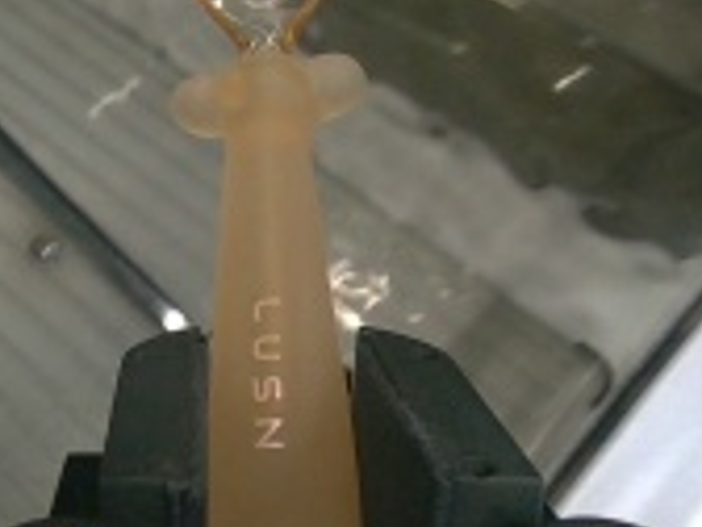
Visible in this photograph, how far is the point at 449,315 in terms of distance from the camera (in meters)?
0.237

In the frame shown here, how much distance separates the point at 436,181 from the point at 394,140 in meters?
0.017

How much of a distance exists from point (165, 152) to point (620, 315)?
128mm

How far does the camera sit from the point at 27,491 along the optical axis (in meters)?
0.190

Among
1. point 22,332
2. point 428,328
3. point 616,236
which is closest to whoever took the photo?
point 22,332

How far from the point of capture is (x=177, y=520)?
70 mm

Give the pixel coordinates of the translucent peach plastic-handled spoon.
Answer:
(265, 370)

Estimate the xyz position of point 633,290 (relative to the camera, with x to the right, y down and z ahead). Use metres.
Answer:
(0.072, 0.008, 0.252)

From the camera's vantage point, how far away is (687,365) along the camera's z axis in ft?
0.799

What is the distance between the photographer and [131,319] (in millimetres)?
220

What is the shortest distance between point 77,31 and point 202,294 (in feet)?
0.339

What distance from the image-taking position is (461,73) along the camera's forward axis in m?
0.244

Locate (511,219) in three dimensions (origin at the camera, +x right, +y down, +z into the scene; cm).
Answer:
(4.2, -1.1, 25.8)

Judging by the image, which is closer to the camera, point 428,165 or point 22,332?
point 22,332

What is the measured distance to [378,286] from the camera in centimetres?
23.8

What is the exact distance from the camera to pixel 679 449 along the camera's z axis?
228mm

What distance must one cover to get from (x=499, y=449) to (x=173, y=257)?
0.542 feet
